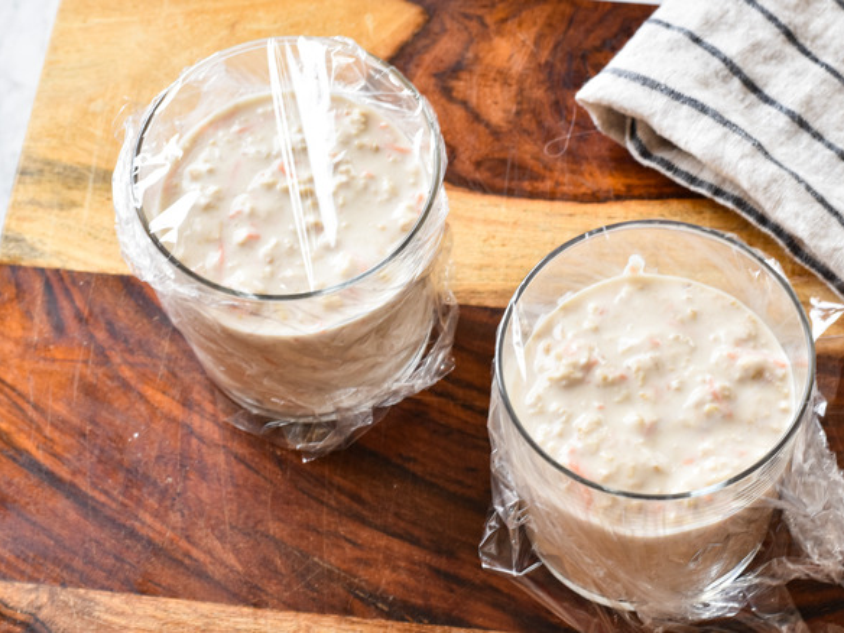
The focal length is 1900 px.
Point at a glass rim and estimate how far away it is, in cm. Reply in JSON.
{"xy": [687, 229], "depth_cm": 53.5}
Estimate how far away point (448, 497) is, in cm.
56.4
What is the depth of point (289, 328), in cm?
52.6
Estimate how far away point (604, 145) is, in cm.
61.6
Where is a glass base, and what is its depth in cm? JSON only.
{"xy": [669, 609], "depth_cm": 54.0}
